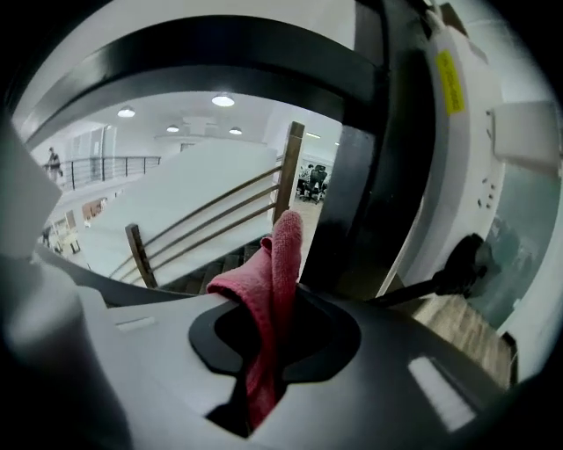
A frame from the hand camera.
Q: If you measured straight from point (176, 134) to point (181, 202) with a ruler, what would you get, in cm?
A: 638 cm
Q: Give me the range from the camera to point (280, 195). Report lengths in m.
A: Around 1.35 m.
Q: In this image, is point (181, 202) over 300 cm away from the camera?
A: No
